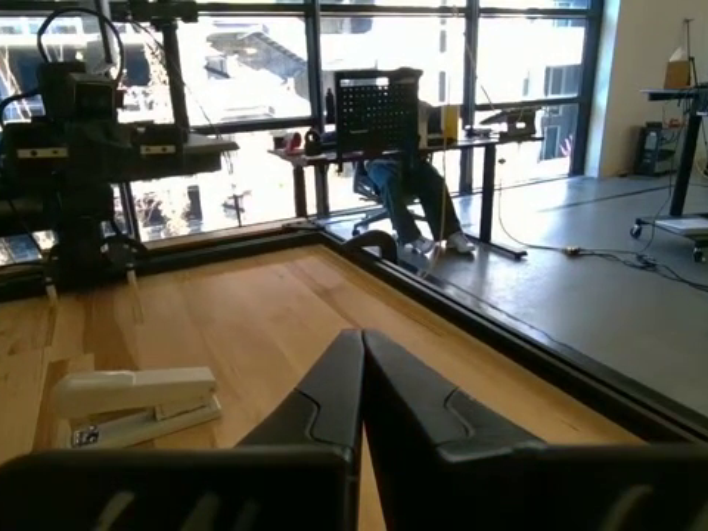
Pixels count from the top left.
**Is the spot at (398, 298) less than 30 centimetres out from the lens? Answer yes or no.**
No.

